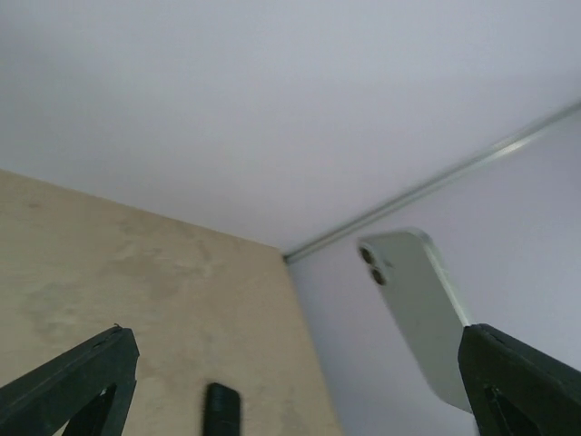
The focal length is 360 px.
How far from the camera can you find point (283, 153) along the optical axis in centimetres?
59.5

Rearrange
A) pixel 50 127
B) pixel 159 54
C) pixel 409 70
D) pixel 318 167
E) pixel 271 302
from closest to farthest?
1. pixel 159 54
2. pixel 50 127
3. pixel 409 70
4. pixel 318 167
5. pixel 271 302

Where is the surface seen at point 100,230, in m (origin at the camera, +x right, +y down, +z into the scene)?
(-0.281, 0.016, 0.517)

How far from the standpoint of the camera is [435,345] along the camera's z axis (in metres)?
0.24

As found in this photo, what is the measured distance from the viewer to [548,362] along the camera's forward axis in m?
0.07

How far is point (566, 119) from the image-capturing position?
31.66 inches

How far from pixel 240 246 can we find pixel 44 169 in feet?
1.47

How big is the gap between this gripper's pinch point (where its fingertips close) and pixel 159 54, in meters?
0.36

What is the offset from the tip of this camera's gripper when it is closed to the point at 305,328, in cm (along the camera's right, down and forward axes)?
(3.4, 24.8, 82.0)

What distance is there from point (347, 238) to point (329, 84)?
22.55 inches

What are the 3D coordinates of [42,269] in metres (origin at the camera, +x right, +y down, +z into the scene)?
(-0.298, 0.060, 0.419)

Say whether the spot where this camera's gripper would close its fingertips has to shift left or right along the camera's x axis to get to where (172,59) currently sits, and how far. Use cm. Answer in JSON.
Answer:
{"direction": "left", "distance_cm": 12.7}

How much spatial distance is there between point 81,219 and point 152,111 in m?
0.20

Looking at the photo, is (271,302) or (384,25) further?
(271,302)

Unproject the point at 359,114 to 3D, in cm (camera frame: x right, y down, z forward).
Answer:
(10.6, -16.5, 56.1)

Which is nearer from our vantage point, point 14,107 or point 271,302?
point 14,107

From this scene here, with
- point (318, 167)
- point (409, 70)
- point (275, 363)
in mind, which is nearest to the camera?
point (409, 70)

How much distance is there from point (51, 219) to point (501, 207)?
88.7 centimetres

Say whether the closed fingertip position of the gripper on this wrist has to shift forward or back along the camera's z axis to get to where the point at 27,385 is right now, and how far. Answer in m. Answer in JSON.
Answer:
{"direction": "back", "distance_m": 0.033}

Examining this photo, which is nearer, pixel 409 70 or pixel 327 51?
pixel 327 51

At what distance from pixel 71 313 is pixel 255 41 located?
38.4 centimetres

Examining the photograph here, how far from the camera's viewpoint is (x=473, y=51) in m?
0.51

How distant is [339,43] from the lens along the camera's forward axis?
0.42 m

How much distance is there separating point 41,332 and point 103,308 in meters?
0.08

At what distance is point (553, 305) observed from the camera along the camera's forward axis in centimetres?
74.0

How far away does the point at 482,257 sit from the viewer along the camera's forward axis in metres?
0.82

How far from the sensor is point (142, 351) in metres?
0.48
